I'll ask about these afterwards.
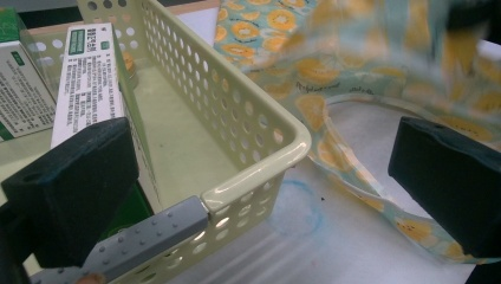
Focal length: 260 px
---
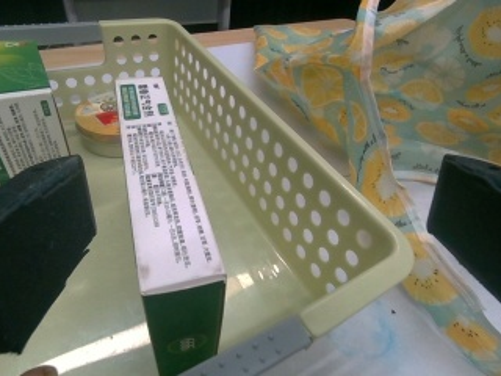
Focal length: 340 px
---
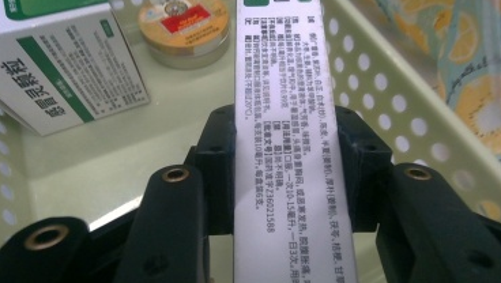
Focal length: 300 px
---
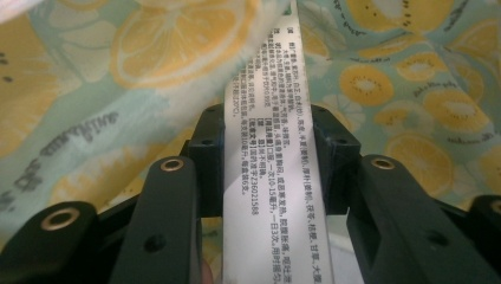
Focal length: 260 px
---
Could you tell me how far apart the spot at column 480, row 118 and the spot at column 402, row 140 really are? 71 millimeters.
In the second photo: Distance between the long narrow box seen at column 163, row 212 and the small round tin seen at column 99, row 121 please 189 millimeters.
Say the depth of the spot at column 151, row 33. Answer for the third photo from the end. 302 millimeters.
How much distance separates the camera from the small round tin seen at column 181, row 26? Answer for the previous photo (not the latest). 230 millimeters.
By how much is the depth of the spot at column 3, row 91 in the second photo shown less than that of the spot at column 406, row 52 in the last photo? 52 millimeters.
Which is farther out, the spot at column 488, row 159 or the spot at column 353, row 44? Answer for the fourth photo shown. The spot at column 353, row 44.
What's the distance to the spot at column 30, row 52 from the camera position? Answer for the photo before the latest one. 157 millimeters.
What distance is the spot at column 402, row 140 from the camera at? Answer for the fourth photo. 205 millimeters.
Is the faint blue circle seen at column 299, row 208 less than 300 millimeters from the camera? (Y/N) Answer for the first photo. Y.
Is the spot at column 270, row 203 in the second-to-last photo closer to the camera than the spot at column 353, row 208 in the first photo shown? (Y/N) Y.
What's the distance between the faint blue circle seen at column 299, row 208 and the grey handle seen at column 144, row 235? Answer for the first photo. 132 millimeters.
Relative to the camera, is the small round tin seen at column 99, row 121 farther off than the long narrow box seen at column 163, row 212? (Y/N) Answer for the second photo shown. Y.
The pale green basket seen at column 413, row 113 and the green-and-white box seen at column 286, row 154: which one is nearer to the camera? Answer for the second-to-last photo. The green-and-white box.
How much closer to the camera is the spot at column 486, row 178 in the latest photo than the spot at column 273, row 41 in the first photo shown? 196 millimeters.
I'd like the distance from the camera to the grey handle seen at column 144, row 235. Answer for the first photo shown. 89 millimeters.
